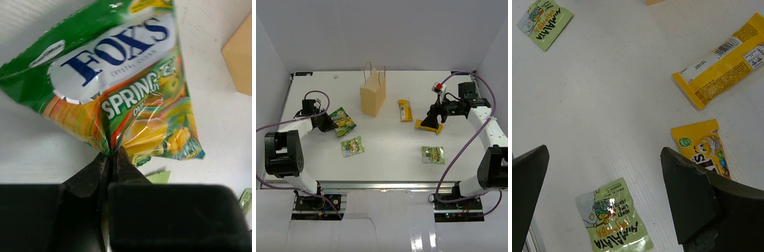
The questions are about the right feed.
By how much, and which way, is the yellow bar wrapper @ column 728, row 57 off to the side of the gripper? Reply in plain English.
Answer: 16.1 centimeters right.
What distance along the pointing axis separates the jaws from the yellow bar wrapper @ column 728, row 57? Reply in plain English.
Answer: I'd say 16.7 centimeters.
